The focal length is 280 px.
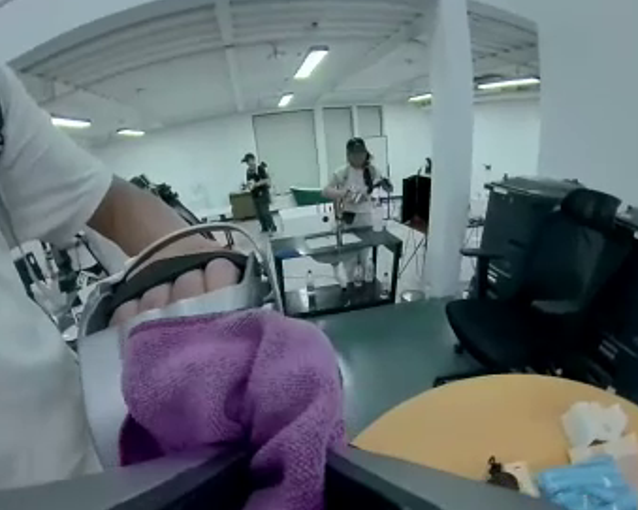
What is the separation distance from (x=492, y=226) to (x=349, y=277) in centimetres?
122.0

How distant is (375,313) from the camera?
7.387 feet

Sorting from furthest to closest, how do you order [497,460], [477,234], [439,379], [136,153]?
[136,153] > [477,234] > [439,379] > [497,460]

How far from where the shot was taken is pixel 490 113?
15.107 ft

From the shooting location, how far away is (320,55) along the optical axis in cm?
278.2

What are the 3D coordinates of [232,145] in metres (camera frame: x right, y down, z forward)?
(-1.600, -2.127, 5.198)

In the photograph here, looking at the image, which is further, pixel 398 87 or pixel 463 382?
pixel 398 87

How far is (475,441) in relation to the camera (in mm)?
459

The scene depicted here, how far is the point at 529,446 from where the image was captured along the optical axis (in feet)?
1.401

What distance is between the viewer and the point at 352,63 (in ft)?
12.646

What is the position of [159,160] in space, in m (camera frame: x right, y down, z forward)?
(-3.033, -1.930, 4.965)

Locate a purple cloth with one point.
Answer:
(243, 401)

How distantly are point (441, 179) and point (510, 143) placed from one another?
333.6cm

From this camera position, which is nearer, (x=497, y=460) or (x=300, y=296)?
(x=497, y=460)

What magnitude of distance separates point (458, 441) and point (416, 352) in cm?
141.6

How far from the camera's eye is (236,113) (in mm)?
5055

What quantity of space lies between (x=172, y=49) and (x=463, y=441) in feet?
12.718

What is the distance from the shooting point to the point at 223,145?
5158mm
